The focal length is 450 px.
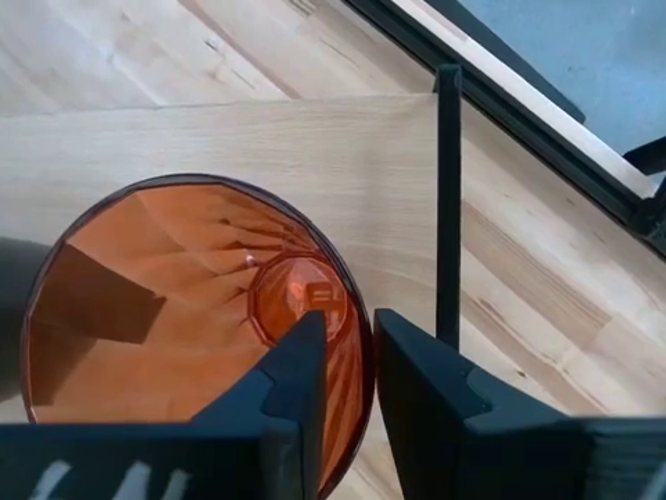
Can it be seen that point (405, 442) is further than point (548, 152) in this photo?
No

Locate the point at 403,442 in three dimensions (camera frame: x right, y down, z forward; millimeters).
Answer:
(13, 36, 84)

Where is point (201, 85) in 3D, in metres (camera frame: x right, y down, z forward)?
(-0.131, -0.164, 0.443)

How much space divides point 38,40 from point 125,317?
1.588ft

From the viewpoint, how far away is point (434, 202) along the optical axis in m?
0.26

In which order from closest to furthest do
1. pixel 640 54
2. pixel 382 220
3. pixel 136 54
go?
pixel 382 220 → pixel 136 54 → pixel 640 54

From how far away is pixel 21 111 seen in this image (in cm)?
46.1

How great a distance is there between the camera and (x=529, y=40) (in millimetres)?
1314

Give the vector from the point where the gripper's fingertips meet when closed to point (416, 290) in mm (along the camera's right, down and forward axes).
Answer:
(42, 4, 148)

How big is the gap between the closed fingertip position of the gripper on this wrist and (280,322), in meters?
0.03

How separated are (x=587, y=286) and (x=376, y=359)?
35.6cm

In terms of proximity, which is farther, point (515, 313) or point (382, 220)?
point (515, 313)

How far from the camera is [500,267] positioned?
400 mm

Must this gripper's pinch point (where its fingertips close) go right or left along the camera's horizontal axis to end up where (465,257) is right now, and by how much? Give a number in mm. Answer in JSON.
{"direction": "right", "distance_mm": 111}

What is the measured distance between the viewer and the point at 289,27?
43.8cm

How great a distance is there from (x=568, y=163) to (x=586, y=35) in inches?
46.03

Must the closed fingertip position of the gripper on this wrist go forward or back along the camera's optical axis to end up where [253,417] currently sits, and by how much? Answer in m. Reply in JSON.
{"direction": "back", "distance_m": 0.051}

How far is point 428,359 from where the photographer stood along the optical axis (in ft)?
0.26

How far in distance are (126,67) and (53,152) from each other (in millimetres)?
202

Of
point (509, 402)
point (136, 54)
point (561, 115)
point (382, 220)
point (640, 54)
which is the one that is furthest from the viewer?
point (640, 54)

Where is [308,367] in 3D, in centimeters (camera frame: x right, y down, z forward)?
(-0.4, 1.9, 7.4)

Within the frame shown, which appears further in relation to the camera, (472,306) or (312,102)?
(472,306)

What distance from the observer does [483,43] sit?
1.344 feet

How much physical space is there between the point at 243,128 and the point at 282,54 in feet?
0.63

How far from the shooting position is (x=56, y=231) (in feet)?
0.94

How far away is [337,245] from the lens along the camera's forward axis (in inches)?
10.46

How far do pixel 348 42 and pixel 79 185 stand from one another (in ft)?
0.91
